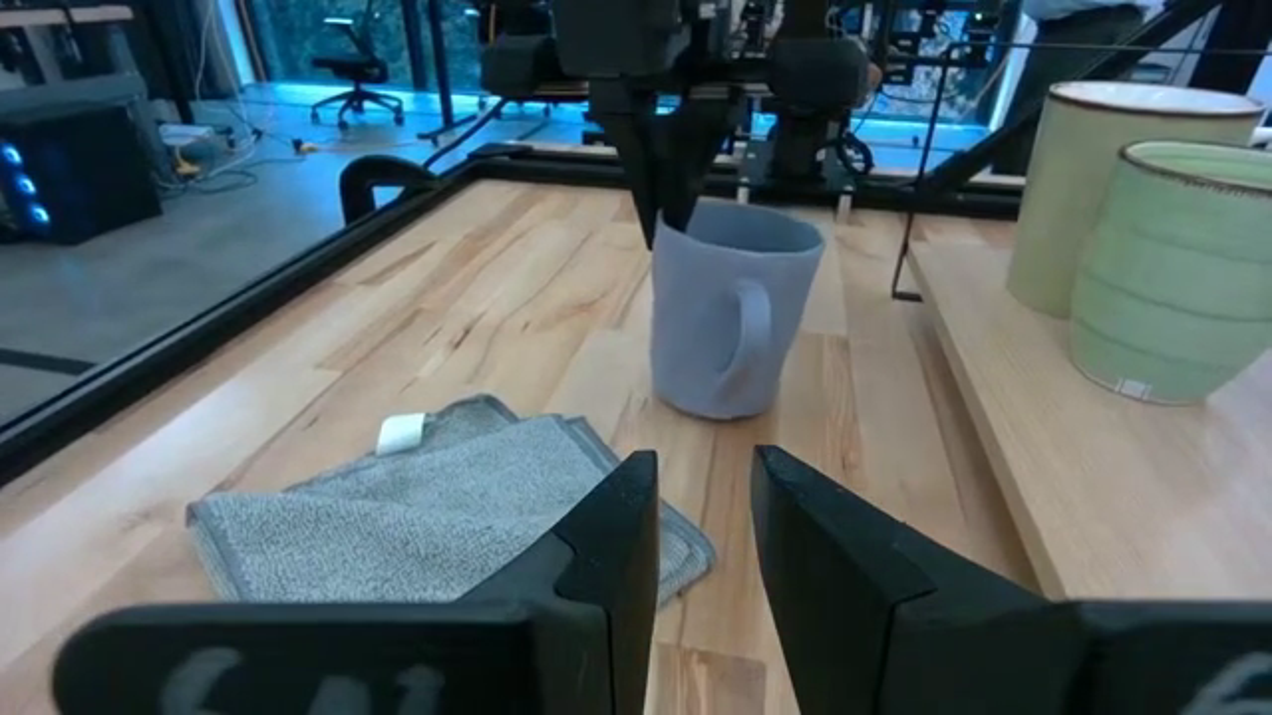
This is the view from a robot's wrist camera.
the blue-grey mug width (real): 7.7 centimeters
the blue-grey mug real-world length: 12.1 centimeters
the blue-grey mug depth: 30.1 centimeters
the grey cloth @ x=408, y=523 z-depth: 25.5 centimeters
